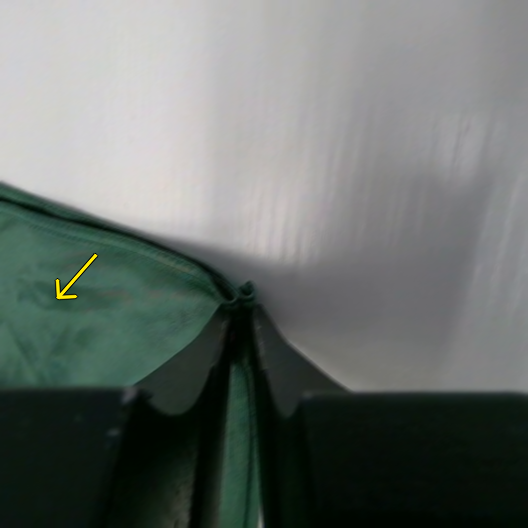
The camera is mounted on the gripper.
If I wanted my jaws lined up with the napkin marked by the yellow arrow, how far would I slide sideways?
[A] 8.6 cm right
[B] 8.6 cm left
[B]

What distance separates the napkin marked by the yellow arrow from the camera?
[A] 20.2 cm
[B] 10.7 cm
[A]

